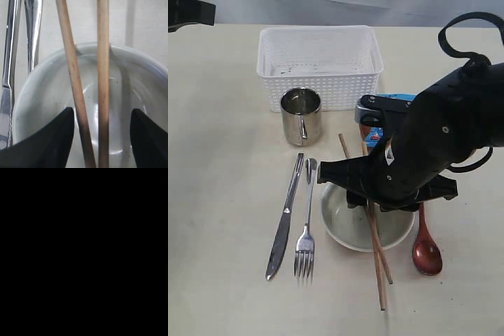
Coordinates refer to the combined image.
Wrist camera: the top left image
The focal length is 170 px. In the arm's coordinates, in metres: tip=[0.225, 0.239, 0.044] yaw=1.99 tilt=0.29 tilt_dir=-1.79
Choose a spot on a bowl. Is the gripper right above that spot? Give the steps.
Bowl: pixel (154, 91)
Where the gripper would land: (110, 103)
Error right in the picture: about 0.038 m
Error up in the picture: about 0.019 m
Picture right, in the arm's axes = (cos(yaw), sin(yaw)) = (cos(1.99), sin(1.99)) = (-0.407, 0.913)
Picture up, in the arm's axes = (-sin(yaw), cos(yaw)) = (-0.913, -0.407)
Move = error right * picture right + error up * picture up = 0.038 * (-0.407, 0.913) + 0.019 * (-0.913, -0.407) = (-0.033, 0.027) m
New position = tip + move = (0.225, 0.239) + (-0.033, 0.027) = (0.192, 0.266) m
Distance to move = sqrt((-0.033)^2 + 0.027^2) = 0.043 m
Lined up (within 0.02 m)? 0.043 >= 0.02, so no
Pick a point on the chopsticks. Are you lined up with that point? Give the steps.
Chopsticks: pixel (103, 70)
Where the gripper would land: (110, 103)
Error right in the picture: about 0.002 m
Error up in the picture: about 0.039 m
Picture right, in the arm's axes = (cos(yaw), sin(yaw)) = (cos(1.99), sin(1.99)) = (-0.407, 0.913)
Picture up, in the arm's axes = (-sin(yaw), cos(yaw)) = (-0.913, -0.407)
Move = error right * picture right + error up * picture up = 0.002 * (-0.407, 0.913) + 0.039 * (-0.913, -0.407) = (-0.036, -0.014) m
New position = tip + move = (0.225, 0.239) + (-0.036, -0.014) = (0.189, 0.225) m
Distance to move = sqrt((-0.036)^2 + (-0.014)^2) = 0.039 m
Lined up (within 0.02 m)? 0.039 >= 0.02, so no
